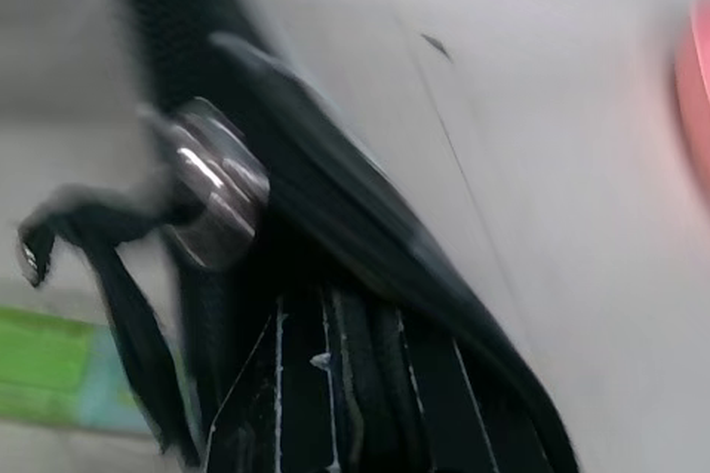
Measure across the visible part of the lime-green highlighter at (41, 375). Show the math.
Actual span ≈ 2.6 cm
Opposite edges: (35, 421), (51, 315)
Span in the image = √((51 - 35)² + (421 - 315)²) = 107 px
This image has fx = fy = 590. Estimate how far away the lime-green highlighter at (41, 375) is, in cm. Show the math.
Distance from the camera = focal length · actual span / span in the image = 590 · 2.6 / 107 = 14.3 cm
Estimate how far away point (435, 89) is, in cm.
25.4
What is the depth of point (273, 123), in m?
0.08
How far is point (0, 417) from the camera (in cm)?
14.5
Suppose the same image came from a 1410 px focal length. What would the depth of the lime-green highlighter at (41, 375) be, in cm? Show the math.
Distance from the camera = focal length · actual span / span in the image = 1410 · 2.6 / 107 = 34.3 cm
